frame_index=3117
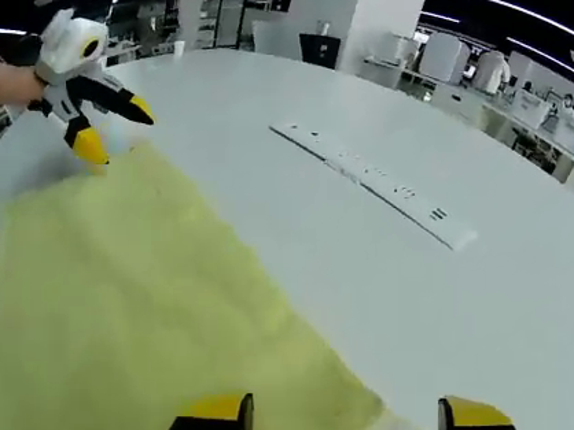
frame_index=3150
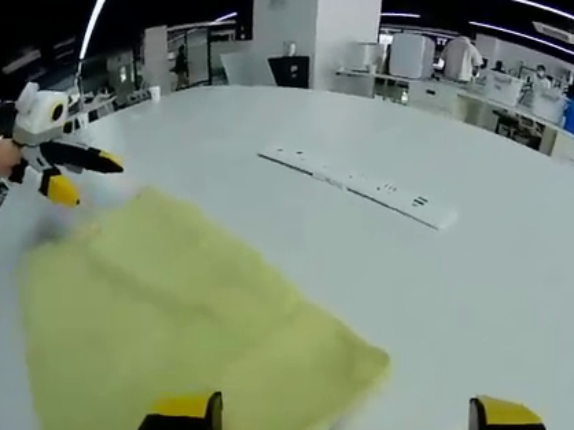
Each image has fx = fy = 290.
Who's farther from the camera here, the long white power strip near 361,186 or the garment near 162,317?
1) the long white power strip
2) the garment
1)
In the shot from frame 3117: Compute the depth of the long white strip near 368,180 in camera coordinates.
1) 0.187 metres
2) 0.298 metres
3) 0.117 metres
2)
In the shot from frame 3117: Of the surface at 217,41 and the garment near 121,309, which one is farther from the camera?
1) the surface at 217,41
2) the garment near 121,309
1)
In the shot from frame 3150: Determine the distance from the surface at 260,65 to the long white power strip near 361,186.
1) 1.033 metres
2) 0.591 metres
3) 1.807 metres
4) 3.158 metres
3)
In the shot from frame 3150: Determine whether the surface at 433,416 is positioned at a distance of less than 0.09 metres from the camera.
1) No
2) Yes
1)
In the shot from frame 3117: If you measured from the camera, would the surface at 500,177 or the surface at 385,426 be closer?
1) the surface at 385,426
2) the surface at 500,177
1)
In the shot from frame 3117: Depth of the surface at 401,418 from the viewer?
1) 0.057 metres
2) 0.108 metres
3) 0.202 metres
2)
